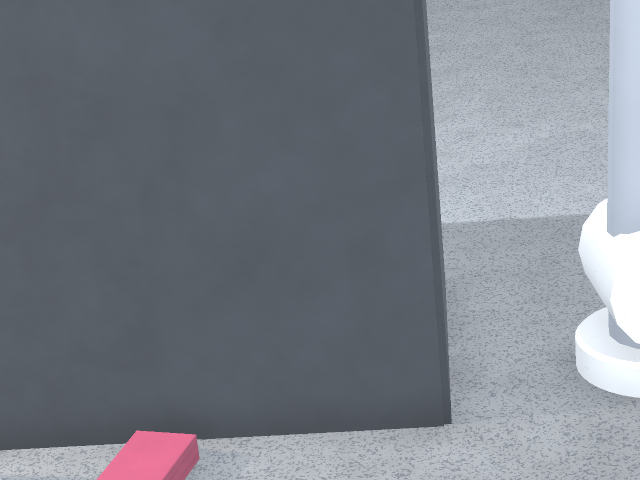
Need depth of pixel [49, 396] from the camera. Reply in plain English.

Looking through the camera, pixel [49, 396] is about 1.29 m away.

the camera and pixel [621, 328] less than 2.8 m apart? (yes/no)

yes

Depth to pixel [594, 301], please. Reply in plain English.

Pixel [594, 301] appears at a camera distance of 1.49 m.

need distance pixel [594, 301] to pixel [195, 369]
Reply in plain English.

The straight-line distance between pixel [594, 301] and pixel [195, 369] is 0.43 m.

